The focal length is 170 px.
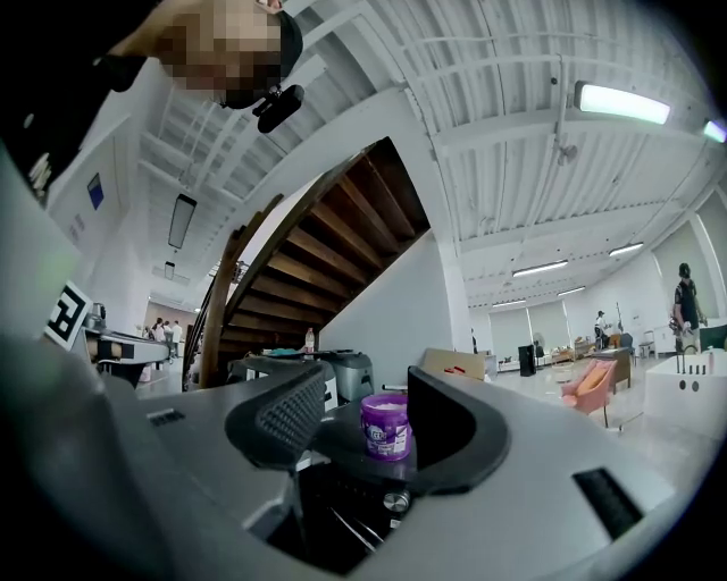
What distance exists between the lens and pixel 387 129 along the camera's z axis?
0.823m

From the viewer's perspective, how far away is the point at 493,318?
4.740m

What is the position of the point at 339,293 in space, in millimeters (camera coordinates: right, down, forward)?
(-287, 97, 1960)

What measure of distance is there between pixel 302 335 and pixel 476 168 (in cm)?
271.9

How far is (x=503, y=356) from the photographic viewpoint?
169.59 inches

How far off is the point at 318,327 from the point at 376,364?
3.147 ft

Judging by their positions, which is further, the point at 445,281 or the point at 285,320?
the point at 285,320

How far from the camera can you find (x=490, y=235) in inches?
81.72

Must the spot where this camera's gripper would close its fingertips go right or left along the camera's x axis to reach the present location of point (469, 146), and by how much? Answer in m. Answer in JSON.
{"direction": "right", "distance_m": 0.728}

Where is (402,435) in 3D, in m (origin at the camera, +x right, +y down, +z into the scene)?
(0.106, 0.412, 0.376)

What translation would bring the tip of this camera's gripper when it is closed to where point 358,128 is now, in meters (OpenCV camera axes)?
(-0.027, -0.988, 0.711)

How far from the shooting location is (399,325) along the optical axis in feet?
6.014

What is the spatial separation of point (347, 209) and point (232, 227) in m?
1.363

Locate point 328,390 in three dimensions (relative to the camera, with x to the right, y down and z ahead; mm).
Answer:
(-218, 660, 957)

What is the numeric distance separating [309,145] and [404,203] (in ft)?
3.403

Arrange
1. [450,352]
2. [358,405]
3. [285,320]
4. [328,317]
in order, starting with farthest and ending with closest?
[328,317], [285,320], [450,352], [358,405]

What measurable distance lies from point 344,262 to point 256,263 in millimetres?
838

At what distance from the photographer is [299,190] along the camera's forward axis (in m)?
1.246

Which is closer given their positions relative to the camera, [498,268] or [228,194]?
[228,194]

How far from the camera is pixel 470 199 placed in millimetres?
1559

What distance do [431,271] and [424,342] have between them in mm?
762

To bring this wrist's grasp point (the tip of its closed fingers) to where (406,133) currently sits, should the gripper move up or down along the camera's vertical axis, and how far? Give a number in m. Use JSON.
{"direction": "up", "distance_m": 0.988}

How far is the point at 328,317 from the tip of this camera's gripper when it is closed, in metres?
2.247

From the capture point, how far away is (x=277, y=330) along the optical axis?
1.886 metres

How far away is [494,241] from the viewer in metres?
2.032

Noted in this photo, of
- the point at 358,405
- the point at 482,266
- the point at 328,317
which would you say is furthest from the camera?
the point at 482,266

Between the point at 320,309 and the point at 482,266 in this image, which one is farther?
the point at 482,266
